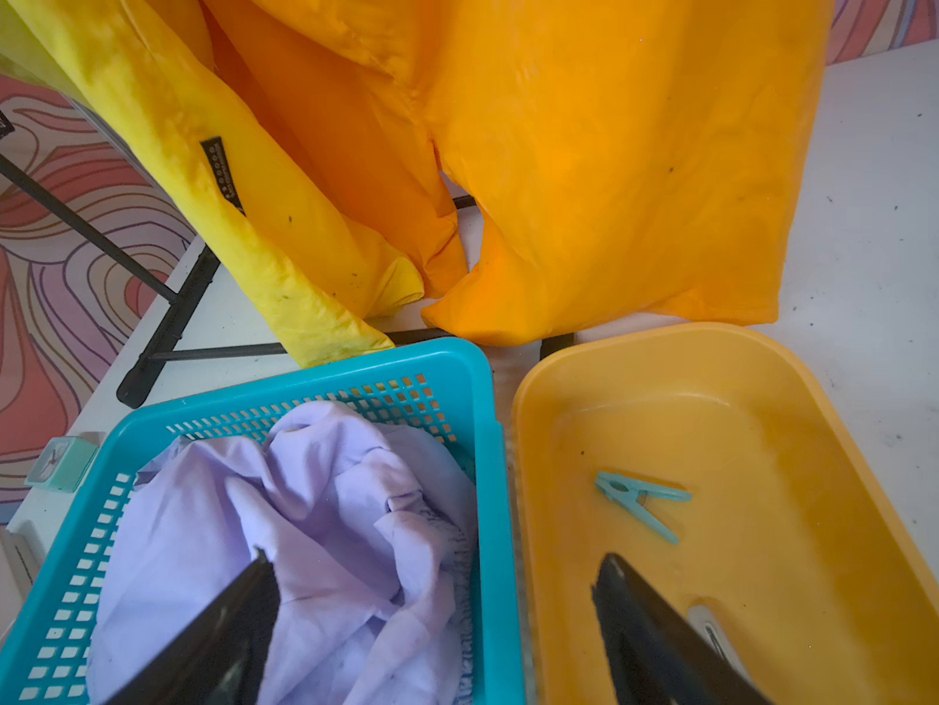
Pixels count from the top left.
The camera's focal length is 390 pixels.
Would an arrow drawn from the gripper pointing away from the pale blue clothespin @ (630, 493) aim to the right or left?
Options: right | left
left
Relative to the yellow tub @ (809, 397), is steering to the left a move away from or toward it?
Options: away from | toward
away from
